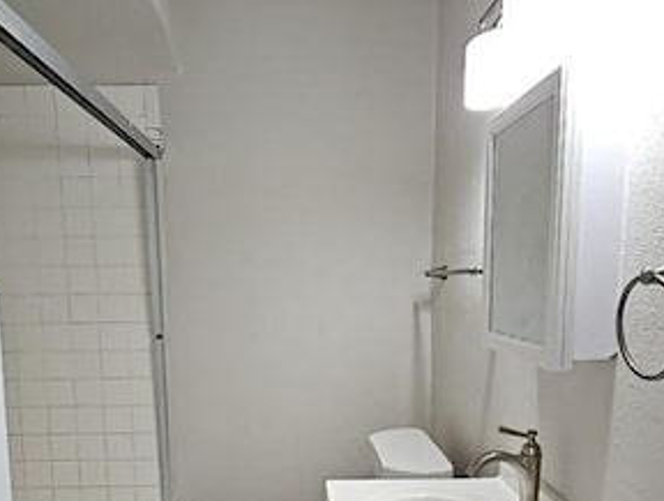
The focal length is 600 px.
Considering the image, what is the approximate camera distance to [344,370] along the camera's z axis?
231 centimetres

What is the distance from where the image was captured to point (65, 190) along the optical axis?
2315 millimetres

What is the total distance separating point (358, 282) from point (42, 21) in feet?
4.28

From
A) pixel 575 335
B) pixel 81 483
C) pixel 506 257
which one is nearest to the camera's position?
pixel 575 335

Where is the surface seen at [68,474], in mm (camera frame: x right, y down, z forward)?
(-1063, 902, 2269)

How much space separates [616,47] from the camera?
1066 millimetres

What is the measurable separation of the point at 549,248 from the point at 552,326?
5.6 inches

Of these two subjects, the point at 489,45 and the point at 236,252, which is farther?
the point at 236,252

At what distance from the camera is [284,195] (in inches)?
92.5

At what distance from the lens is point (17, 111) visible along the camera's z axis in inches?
92.4

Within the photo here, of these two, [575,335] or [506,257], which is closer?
[575,335]

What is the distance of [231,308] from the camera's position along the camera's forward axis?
2306 mm

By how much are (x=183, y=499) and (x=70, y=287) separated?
36.8 inches

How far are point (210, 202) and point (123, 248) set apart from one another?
37cm

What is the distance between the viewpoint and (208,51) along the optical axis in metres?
2.36

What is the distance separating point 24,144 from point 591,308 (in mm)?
2102

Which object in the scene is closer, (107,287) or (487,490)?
(487,490)

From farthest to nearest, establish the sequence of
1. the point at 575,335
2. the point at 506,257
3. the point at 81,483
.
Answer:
the point at 81,483, the point at 506,257, the point at 575,335

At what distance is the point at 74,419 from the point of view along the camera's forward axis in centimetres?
228

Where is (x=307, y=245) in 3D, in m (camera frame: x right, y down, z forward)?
(-0.10, 0.01, 2.34)

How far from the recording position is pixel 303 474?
7.45 feet

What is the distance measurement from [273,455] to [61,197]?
4.14 feet

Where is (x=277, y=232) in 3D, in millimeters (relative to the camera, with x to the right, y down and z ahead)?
(-209, -45, 2336)
